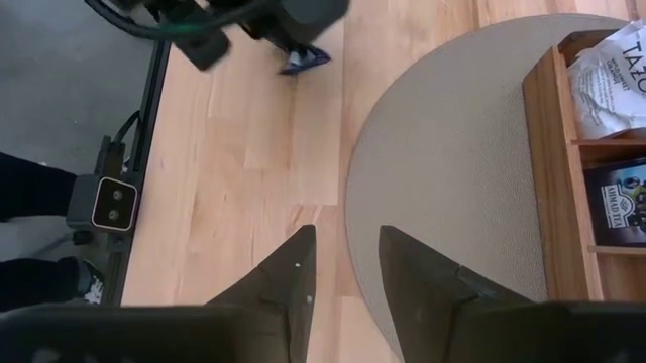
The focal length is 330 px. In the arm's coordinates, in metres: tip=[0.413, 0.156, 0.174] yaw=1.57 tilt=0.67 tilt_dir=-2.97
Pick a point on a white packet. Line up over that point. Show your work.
White packet: pixel (607, 72)
Going straight down, the gripper lands at: (361, 268)
Error right in the picture ≈ 0.184 m
Error up in the picture ≈ 0.135 m
Picture right, in the arm's axes = (cos(yaw), sin(yaw)) = (cos(1.57), sin(1.57)) = (0.001, 1.000)
Picture up, in the arm's axes = (-sin(yaw), cos(yaw)) = (-1.000, 0.001)
Move = error right × picture right + error up × picture up = 0.184 × (0.001, 1.000) + 0.135 × (-1.000, 0.001) = (-0.135, 0.184) m
Target = tip + move = (0.413, 0.156) + (-0.135, 0.184) = (0.278, 0.340) m
Length of the move = √((-0.135)² + 0.184²) = 0.228 m
Already lined up (within 0.02 m)? 0.228 ≥ 0.02, so no
